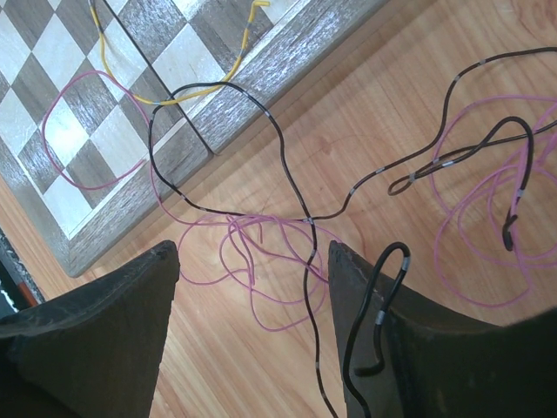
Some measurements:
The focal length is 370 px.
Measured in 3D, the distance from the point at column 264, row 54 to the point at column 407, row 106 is 7 cm.
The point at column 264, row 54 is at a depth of 16 cm.
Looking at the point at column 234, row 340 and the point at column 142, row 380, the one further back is the point at column 234, row 340.
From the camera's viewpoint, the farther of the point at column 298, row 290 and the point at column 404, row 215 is the point at column 298, row 290.
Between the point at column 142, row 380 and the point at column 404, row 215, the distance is 13 cm.
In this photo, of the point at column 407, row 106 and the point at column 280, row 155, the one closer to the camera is the point at column 407, row 106.
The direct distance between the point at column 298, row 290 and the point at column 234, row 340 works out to 6 cm.
